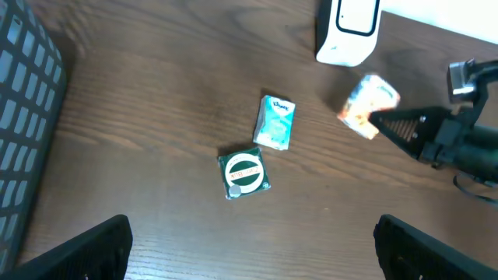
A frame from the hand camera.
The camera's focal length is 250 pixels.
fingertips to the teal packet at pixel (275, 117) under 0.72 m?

yes

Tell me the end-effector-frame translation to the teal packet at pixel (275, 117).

0.037 m right, 0.064 m down and 0.287 m forward

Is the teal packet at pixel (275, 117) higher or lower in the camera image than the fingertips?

higher

